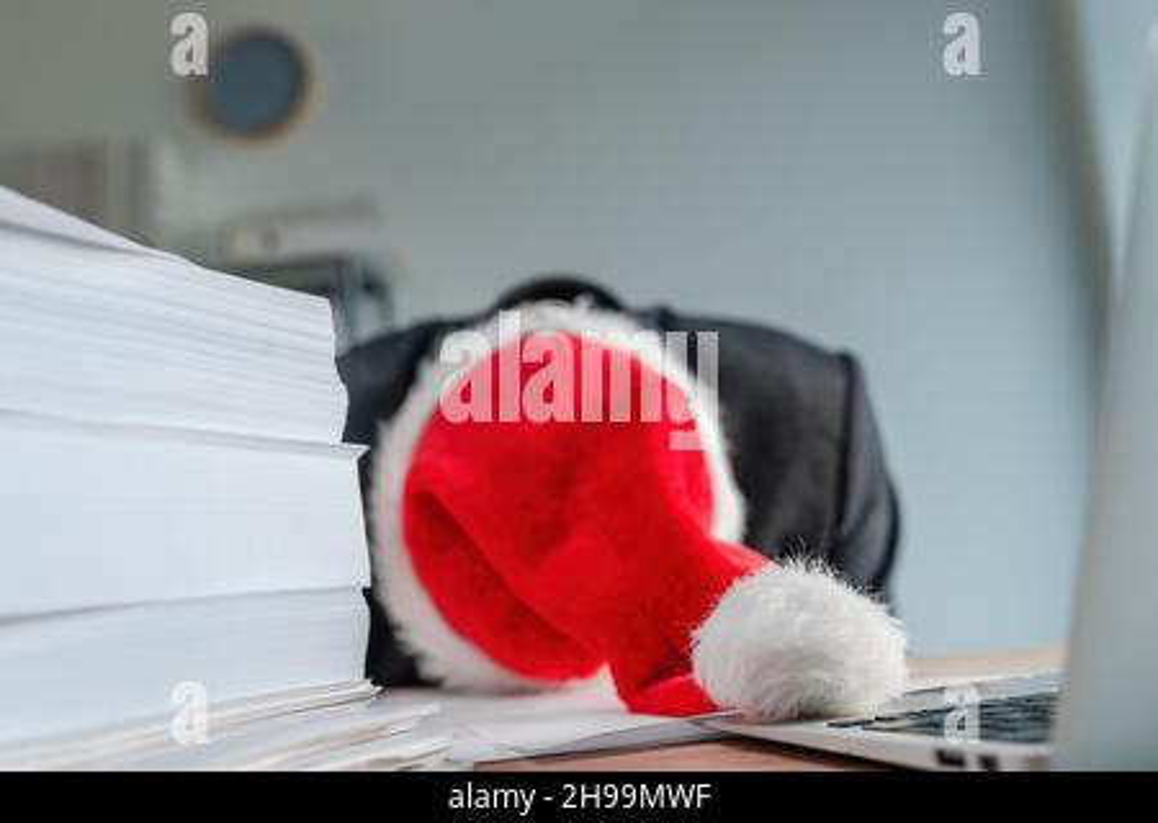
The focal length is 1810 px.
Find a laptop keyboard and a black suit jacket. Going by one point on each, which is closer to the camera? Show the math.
Laptop keyboard: at (986, 713), depth ≈ 77.7 cm
Black suit jacket: at (762, 430), depth ≈ 159.2 cm
Compare the depths: 77.7 < 159.2
Answer: laptop keyboard
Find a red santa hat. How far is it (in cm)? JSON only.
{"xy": [598, 536], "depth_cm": 102.4}
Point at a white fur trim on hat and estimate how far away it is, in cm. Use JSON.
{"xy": [407, 435], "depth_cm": 121.2}
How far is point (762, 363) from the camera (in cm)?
161.0
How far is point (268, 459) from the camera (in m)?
0.786
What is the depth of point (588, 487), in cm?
105.5
